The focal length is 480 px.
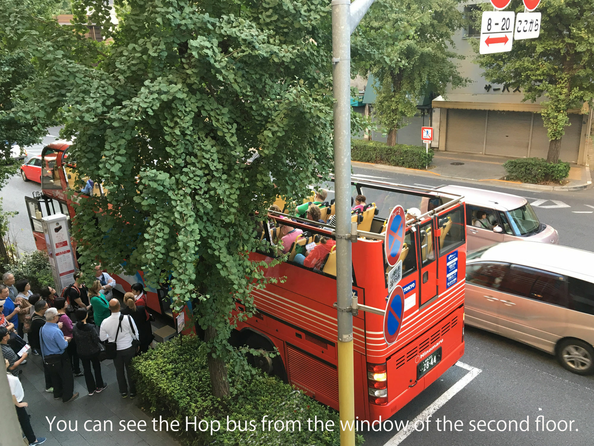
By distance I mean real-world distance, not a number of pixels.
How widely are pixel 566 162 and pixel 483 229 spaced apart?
1329 cm

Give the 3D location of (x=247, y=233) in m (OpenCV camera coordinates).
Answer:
(-0.55, 0.11, 5.29)

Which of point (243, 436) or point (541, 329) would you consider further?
point (541, 329)

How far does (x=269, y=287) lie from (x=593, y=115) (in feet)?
72.9

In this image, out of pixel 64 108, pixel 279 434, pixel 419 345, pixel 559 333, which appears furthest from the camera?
pixel 559 333

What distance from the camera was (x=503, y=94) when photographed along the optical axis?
24188 mm

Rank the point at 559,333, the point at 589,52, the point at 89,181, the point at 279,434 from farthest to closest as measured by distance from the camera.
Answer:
the point at 589,52 → the point at 89,181 → the point at 559,333 → the point at 279,434

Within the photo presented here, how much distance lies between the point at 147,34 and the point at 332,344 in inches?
172

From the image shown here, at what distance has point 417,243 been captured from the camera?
6.27 meters

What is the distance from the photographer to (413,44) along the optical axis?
2061 cm

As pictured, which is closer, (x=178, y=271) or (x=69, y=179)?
(x=178, y=271)

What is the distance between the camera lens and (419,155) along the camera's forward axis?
23.9 metres

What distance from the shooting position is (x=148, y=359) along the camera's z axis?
725 centimetres

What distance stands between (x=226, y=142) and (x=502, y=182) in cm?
1862

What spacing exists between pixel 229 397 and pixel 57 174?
339 inches

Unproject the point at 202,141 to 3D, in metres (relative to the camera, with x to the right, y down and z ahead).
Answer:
(-0.94, -0.82, 4.74)

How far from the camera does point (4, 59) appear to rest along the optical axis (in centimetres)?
938

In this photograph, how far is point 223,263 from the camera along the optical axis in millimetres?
5035

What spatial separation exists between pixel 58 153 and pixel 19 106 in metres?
8.51

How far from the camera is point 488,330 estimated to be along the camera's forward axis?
8867 mm

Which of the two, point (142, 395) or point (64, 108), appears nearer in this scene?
point (64, 108)

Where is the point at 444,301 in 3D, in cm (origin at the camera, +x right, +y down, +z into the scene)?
(216, 116, 697)

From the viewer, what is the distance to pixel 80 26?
16.2ft
